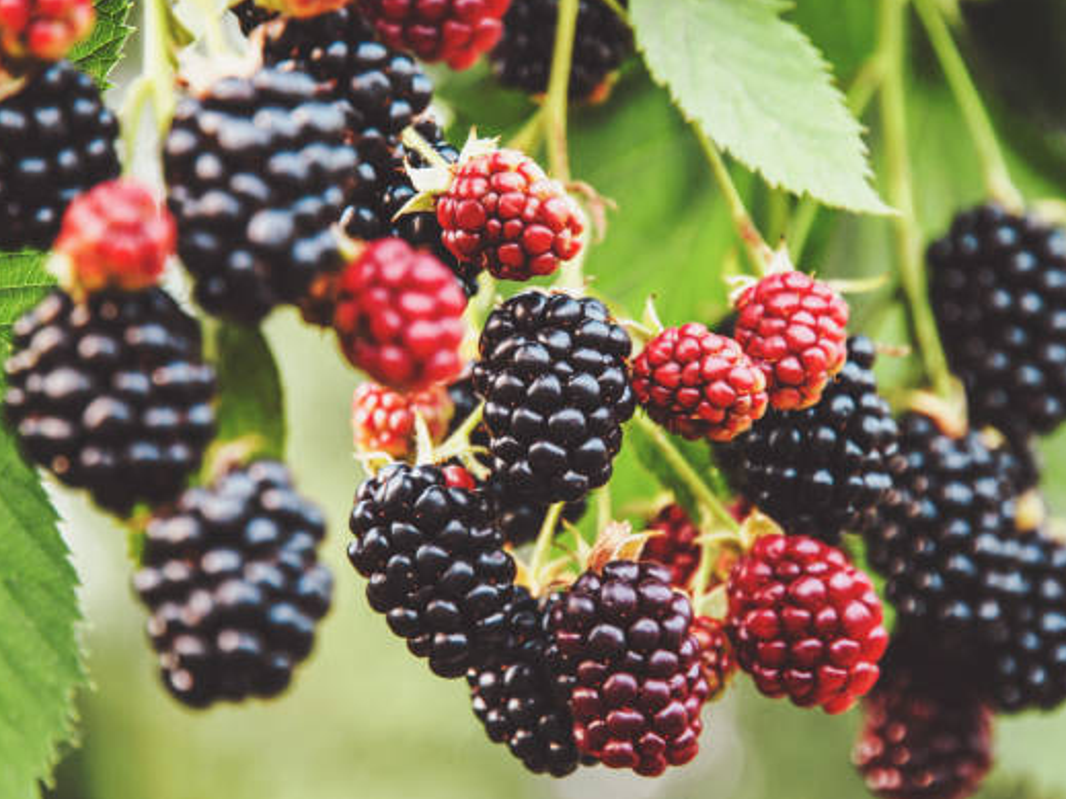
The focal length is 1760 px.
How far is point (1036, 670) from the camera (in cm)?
26.2
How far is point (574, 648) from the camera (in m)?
0.205
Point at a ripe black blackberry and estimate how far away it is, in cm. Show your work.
Location: (257, 189)
Opposite edges: (247, 321), (268, 70)
Apparent size = sqrt((268 - 247)^2 + (321 - 70)^2) = 252 px
Real size ≈ 2.3 cm
Depth = focal length * real size / apparent size = 1760 * 2.3 / 252 = 16.1 cm
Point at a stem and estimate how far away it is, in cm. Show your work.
Location: (734, 204)
Opposite edges: (693, 122), (767, 270)
Apparent size = sqrt((767 - 693)^2 + (270 - 122)^2) = 165 px
Real size ≈ 2.2 cm
Depth = focal length * real size / apparent size = 1760 * 2.2 / 165 = 23.5 cm
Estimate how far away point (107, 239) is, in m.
0.155
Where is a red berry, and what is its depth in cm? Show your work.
Location: (806, 623)
Opposite edges: (756, 541), (853, 703)
Apparent size = sqrt((853 - 756)^2 + (703 - 541)^2) = 189 px
Real size ≈ 2.3 cm
Depth = focal length * real size / apparent size = 1760 * 2.3 / 189 = 21.4 cm
